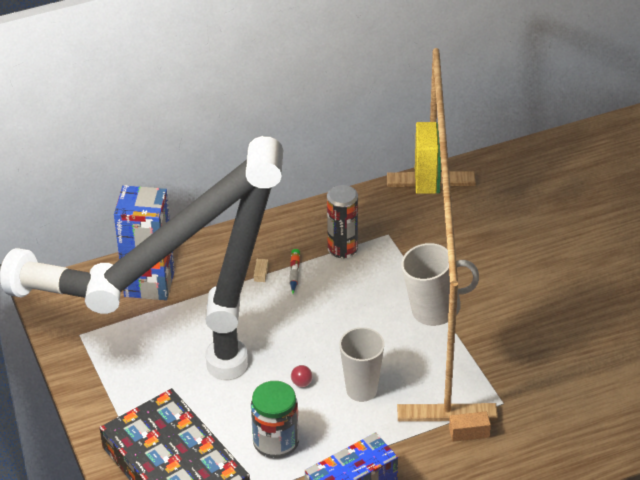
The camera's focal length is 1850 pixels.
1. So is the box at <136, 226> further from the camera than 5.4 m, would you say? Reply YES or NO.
NO
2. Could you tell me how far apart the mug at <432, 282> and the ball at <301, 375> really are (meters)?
0.32 m
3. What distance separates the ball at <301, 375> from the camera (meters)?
3.01 m
